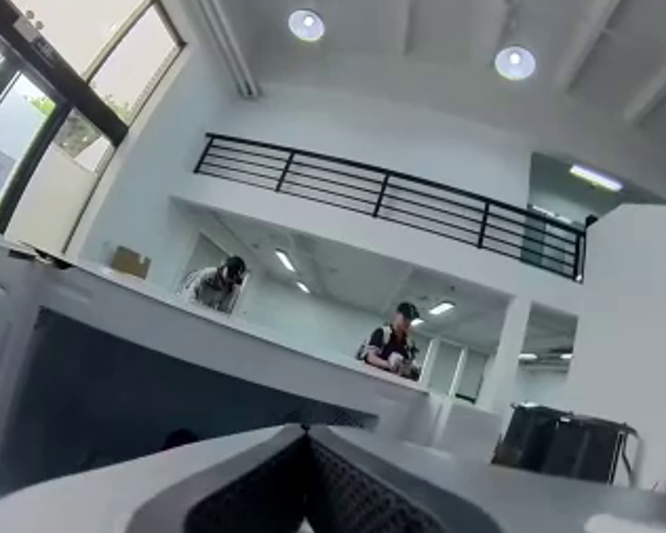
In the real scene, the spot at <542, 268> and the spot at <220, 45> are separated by 5709 millimeters, point to point.
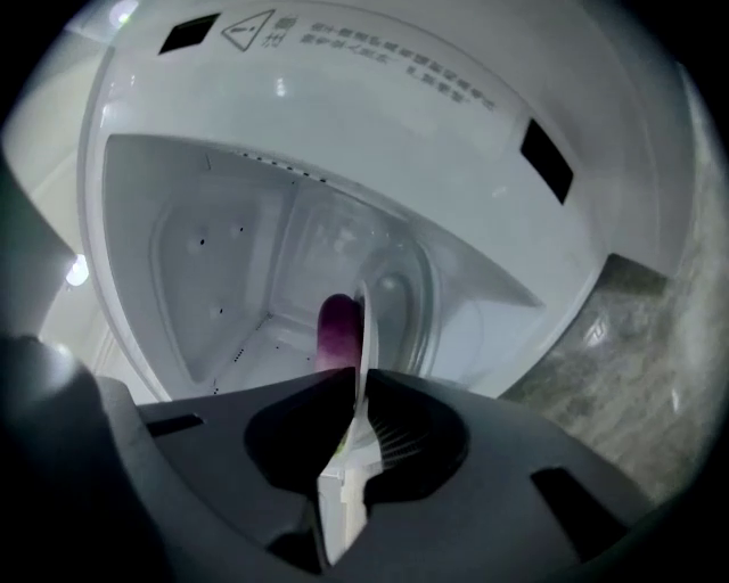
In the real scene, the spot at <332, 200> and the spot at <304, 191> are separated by 46 millimeters, point to point.
